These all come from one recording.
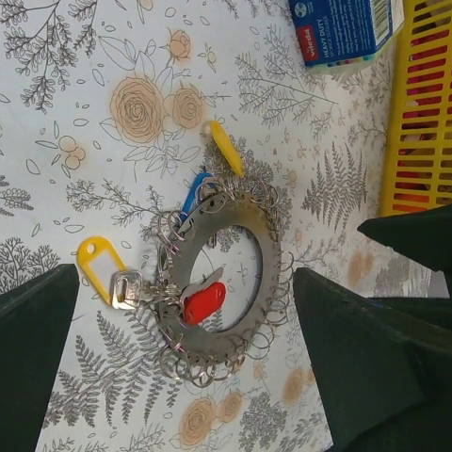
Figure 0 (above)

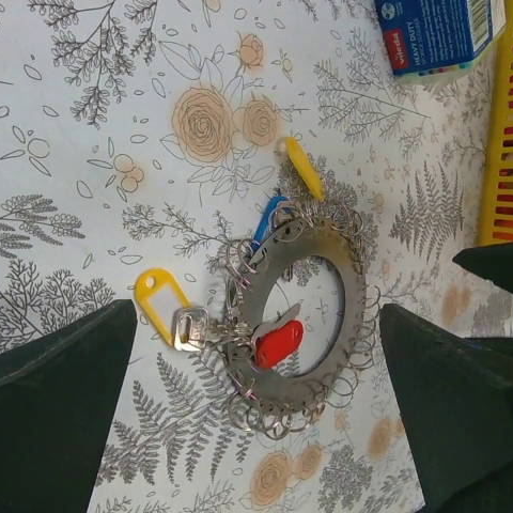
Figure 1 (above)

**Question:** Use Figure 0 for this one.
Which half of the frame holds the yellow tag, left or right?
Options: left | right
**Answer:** left

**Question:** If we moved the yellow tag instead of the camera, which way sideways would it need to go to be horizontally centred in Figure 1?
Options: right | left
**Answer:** right

